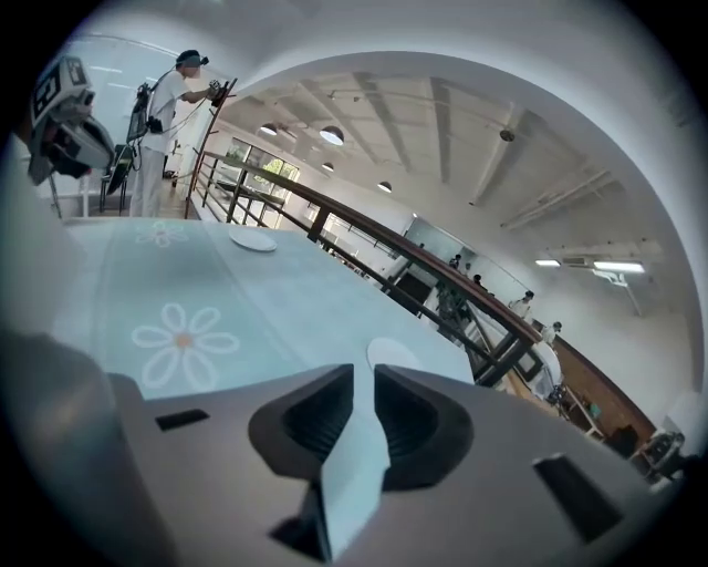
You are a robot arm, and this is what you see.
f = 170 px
Q1. Does point [304, 346] lie beyond 20 centimetres of the camera? Yes or no?
A1. Yes

Q2. the depth at point [240, 249]? Round it.
A2. 43 centimetres

Q3. What is the true 3D distance from point [235, 338] to point [304, 346]? Round it.
A3. 12 centimetres

Q4. Please estimate how far point [335, 338] lies from point [331, 307]. Round it.
A4. 11 centimetres

